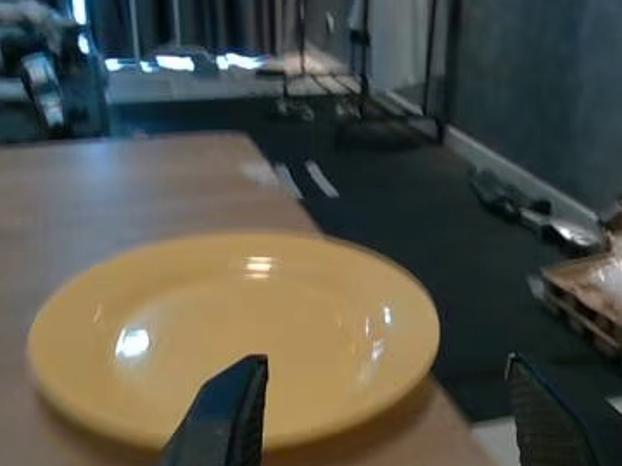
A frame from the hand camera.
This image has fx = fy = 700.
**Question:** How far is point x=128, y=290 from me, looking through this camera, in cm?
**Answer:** The camera is 42.4 cm from point x=128, y=290.

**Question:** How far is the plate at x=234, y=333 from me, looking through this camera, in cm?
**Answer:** The camera is 38.3 cm from the plate at x=234, y=333.

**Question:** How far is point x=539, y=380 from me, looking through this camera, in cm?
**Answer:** The camera is 9.0 cm from point x=539, y=380.

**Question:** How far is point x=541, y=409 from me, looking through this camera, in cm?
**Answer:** The camera is 8.6 cm from point x=541, y=409.

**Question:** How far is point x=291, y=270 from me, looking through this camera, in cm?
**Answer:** The camera is 44.9 cm from point x=291, y=270.

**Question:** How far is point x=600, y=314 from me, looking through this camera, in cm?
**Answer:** The camera is 165.4 cm from point x=600, y=314.

